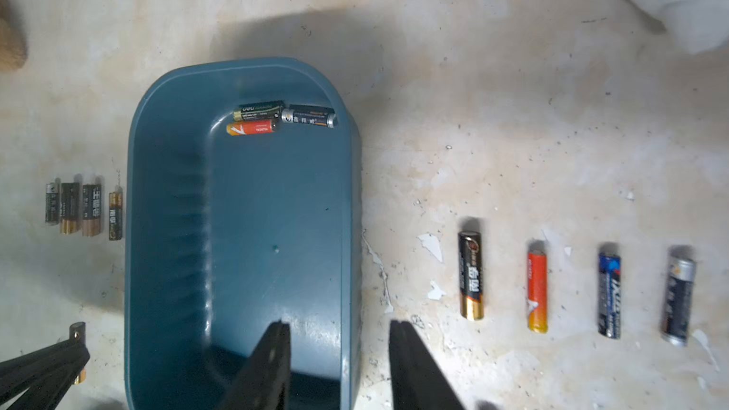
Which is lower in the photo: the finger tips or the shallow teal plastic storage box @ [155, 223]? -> The finger tips
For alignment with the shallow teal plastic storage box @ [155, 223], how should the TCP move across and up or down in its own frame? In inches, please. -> Left 5.1 inches and down 2.2 inches
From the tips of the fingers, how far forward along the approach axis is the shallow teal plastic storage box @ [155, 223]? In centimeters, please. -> 12.7 centimeters
